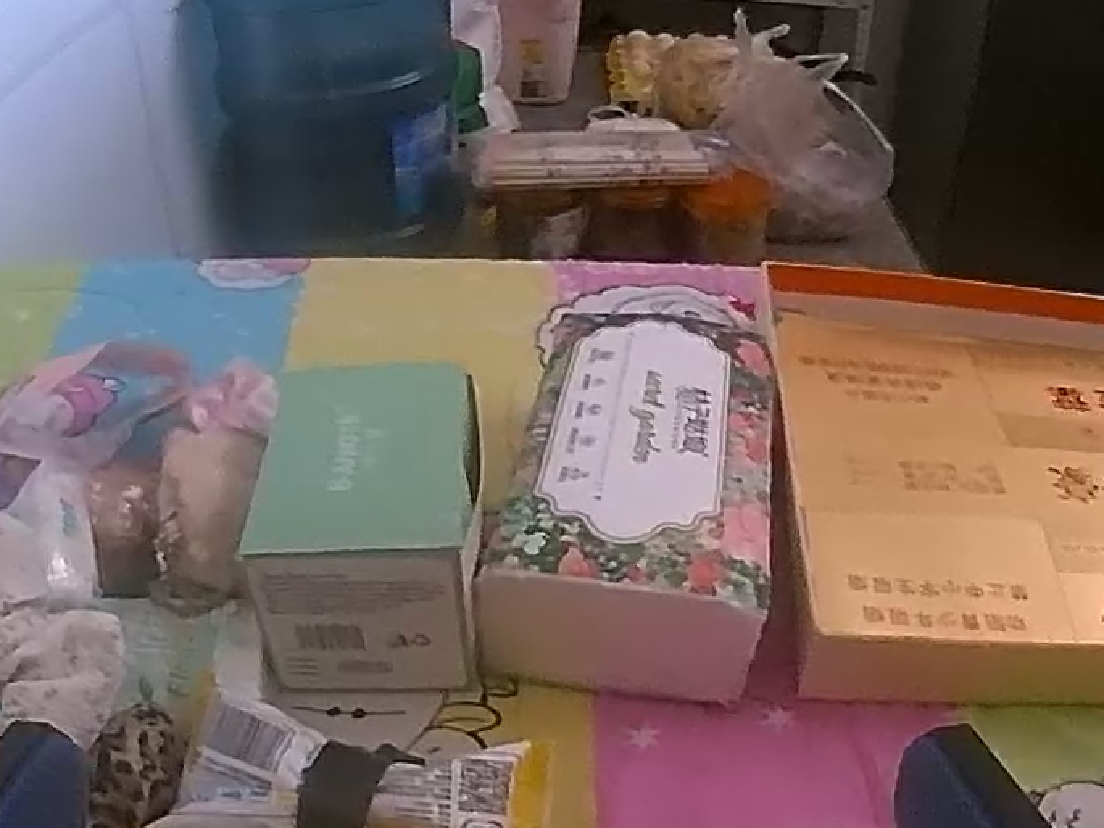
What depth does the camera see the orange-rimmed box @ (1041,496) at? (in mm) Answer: 369
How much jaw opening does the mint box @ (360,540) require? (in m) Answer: 0.069
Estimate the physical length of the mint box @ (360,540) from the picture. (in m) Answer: 0.106
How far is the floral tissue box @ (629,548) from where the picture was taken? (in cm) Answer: 28.5
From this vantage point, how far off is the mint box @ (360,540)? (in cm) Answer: 27.8
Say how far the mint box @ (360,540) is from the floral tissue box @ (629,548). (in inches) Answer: 3.0
